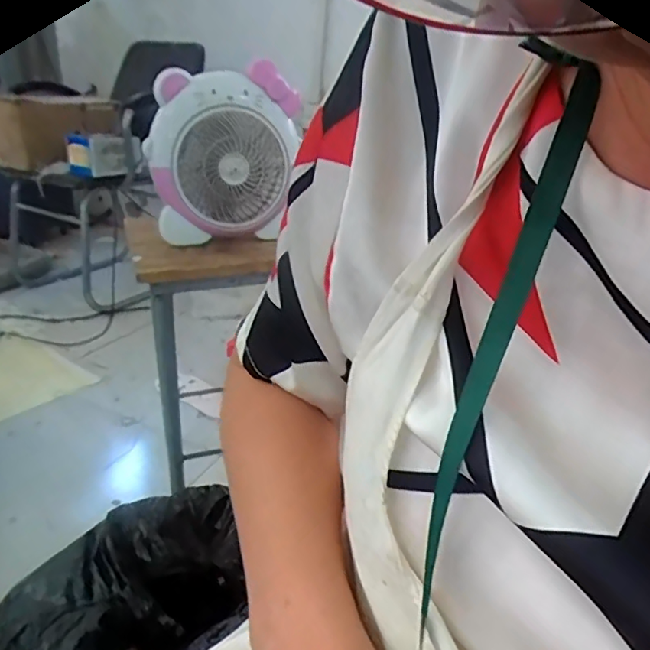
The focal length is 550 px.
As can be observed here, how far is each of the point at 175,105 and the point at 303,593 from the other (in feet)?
2.748

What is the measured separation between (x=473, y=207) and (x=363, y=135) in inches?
2.62

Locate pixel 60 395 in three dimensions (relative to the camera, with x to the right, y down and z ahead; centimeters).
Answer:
(-67.0, 17.9, 139.7)

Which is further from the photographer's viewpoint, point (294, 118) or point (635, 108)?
point (294, 118)

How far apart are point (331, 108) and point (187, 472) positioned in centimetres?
99.3

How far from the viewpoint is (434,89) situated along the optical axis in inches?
9.08

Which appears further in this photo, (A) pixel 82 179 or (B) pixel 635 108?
(A) pixel 82 179

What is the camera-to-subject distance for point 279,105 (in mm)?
910

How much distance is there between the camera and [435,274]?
20.9 cm

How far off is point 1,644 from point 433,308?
28.44 inches

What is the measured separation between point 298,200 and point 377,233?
6.7 centimetres

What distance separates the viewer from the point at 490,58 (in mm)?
202

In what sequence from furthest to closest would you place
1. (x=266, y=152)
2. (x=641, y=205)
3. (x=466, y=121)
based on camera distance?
(x=266, y=152) > (x=466, y=121) > (x=641, y=205)

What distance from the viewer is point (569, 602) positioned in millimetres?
182

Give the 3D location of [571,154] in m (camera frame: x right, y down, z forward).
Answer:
(0.078, -0.054, 0.174)

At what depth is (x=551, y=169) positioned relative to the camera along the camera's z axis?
176 millimetres

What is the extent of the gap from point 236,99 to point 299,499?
0.744m

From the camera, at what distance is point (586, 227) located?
0.176 meters

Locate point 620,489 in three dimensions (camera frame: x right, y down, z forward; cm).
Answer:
(9.7, 5.4, 18.1)

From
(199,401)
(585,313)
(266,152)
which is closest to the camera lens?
(585,313)

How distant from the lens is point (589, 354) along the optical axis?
0.190 meters

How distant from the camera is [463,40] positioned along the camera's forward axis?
218mm

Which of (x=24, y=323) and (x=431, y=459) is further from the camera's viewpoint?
(x=24, y=323)
